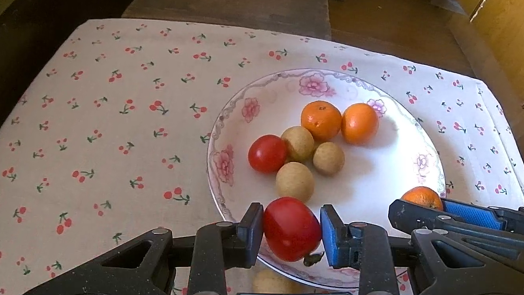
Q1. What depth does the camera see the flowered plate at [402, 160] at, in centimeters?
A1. I'd say 24.6 cm.

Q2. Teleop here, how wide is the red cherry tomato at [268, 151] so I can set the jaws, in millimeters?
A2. About 26 mm, judging by the image.

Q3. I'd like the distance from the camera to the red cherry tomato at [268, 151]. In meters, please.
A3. Close to 0.205 m.

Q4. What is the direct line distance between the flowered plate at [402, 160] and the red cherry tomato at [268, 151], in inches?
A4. Somewhere around 4.7 in.

